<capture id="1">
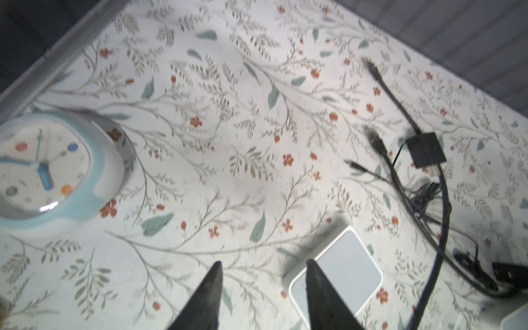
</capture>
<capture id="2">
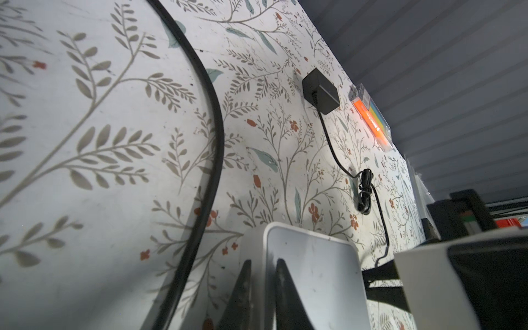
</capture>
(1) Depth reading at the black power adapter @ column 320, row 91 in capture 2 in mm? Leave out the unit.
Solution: 241
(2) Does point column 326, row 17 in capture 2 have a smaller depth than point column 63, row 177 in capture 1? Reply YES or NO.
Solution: NO.
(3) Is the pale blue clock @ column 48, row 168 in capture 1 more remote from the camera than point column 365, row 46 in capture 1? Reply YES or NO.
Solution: NO.
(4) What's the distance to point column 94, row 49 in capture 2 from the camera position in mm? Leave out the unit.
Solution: 100
